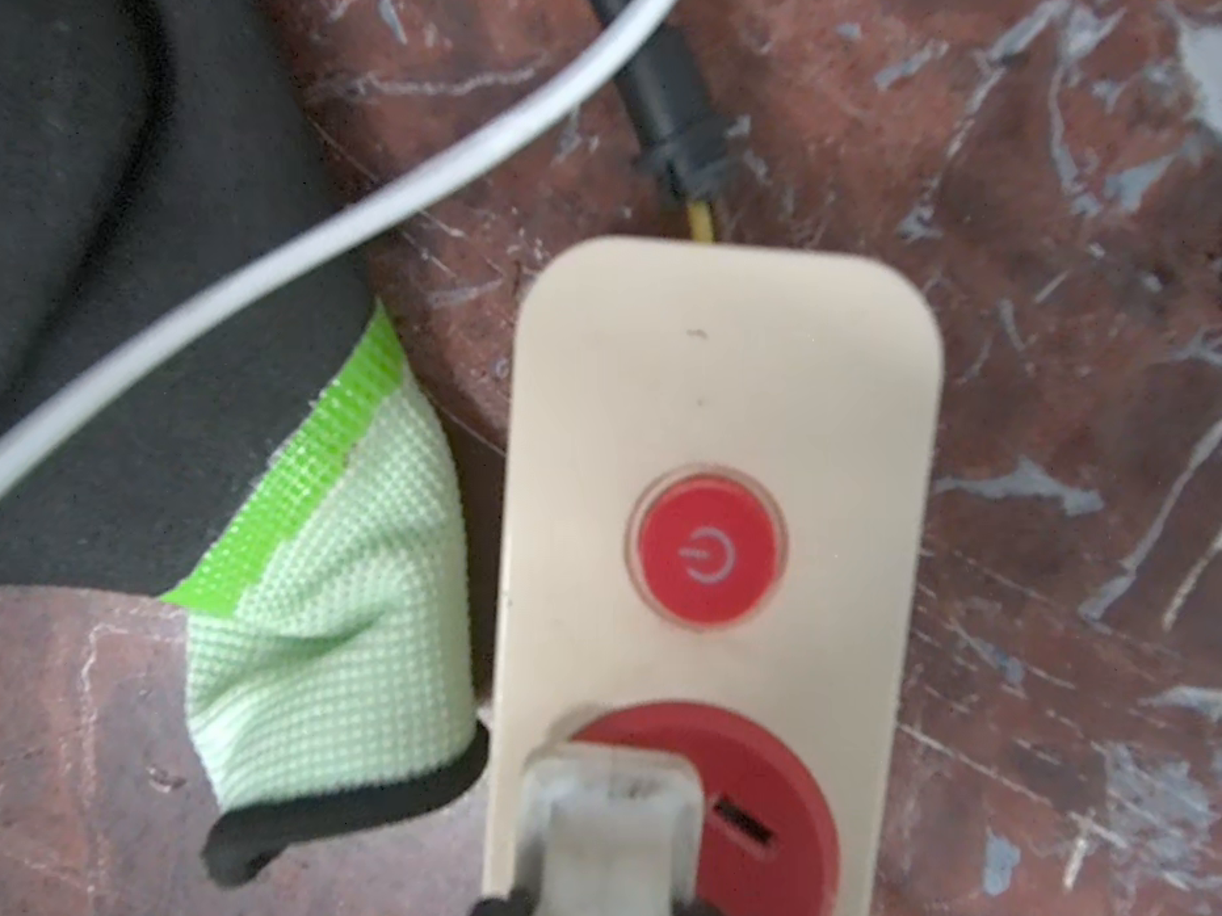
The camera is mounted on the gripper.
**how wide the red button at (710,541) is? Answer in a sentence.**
To grasp the red button at (710,541), the gripper must open about 1.6 centimetres.

